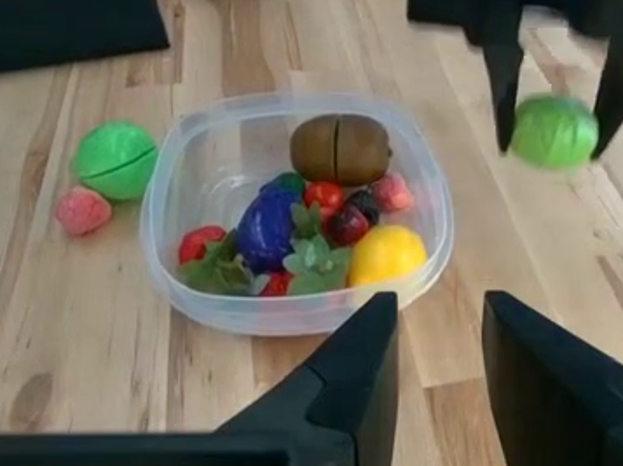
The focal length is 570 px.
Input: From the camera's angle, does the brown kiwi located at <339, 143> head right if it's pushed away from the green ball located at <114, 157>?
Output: yes
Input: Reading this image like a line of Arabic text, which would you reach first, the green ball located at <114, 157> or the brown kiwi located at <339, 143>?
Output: the brown kiwi
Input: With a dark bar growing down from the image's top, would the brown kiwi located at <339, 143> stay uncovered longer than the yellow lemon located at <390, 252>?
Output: no
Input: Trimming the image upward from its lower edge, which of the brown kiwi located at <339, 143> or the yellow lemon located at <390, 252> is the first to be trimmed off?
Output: the yellow lemon
